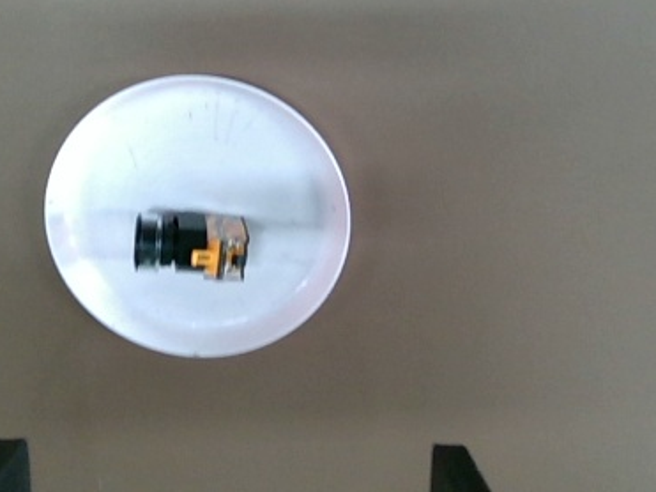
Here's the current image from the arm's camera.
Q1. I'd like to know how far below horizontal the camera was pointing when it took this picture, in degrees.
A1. 65°

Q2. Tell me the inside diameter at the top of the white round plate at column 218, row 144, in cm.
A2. 18 cm

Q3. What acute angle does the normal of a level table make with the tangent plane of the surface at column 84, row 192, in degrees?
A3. 74°

